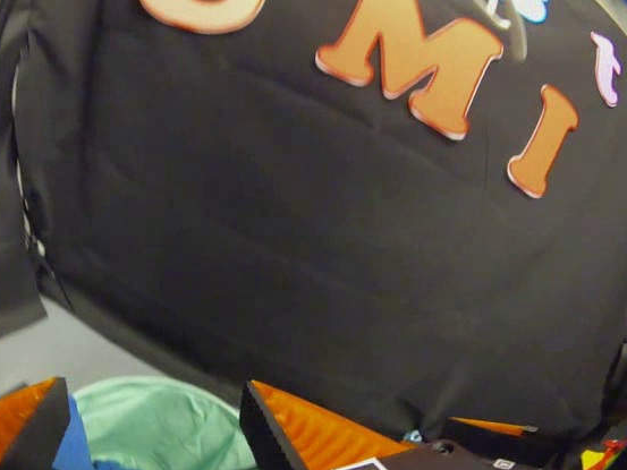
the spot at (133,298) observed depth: 85.1 centimetres
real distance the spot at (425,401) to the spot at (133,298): 100.4 centimetres
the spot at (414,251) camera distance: 82.5 centimetres
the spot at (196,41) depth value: 58.9 centimetres
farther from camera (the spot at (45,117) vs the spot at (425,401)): The spot at (425,401)
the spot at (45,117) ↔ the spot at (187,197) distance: 40.3 centimetres
